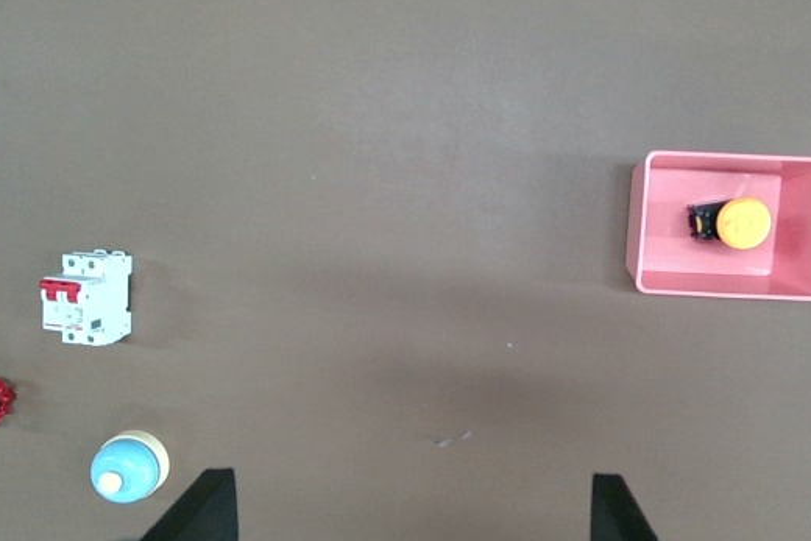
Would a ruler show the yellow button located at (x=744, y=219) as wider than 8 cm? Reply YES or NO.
NO

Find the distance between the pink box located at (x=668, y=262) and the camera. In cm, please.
53.1 cm from the camera.

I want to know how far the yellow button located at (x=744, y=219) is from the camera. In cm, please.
Somewhere near 44.4 cm.

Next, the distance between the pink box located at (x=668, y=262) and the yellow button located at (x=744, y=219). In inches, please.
Approximately 3.8 in.

